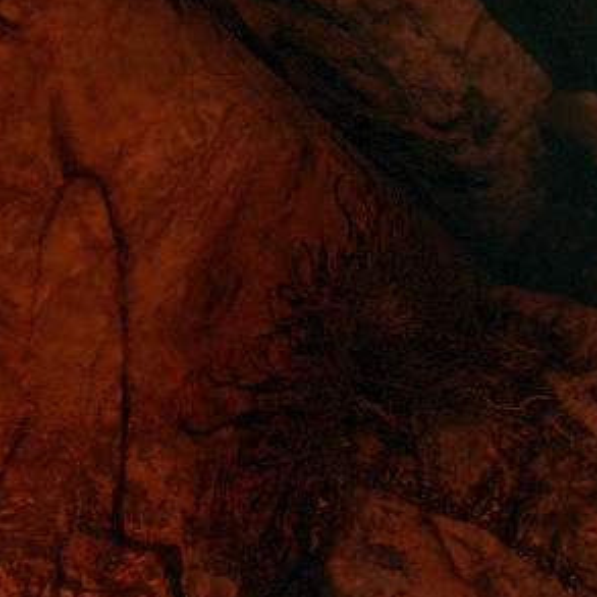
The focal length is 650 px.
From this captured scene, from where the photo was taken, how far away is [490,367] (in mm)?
4087

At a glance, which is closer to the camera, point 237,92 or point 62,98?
point 62,98

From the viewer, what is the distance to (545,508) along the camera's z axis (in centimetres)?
332

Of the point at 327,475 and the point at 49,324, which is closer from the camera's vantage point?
the point at 49,324

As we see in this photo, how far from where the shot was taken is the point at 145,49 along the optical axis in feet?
10.1

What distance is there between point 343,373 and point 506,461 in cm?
110

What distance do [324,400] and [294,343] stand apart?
0.37 metres

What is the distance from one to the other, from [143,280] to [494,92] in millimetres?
2309

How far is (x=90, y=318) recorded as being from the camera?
116 inches

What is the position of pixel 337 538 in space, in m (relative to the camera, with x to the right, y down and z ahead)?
(0.24, 1.47, 3.83)

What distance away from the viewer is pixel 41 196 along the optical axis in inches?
111

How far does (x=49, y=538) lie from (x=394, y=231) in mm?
2255

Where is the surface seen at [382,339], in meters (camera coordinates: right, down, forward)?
(0.47, 0.23, 3.53)

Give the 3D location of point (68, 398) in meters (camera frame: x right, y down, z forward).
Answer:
(-0.93, 0.44, 2.92)

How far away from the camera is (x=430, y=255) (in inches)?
163

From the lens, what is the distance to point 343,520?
380 cm

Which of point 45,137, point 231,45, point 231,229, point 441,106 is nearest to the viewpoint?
point 45,137

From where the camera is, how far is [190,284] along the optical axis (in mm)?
3219

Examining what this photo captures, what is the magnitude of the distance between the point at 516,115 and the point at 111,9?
2.30 meters

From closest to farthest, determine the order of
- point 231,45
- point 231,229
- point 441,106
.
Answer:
point 231,229, point 231,45, point 441,106

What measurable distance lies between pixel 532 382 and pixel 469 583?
1.30 metres

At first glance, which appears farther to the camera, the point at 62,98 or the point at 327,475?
the point at 327,475

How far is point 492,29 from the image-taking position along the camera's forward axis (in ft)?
12.4
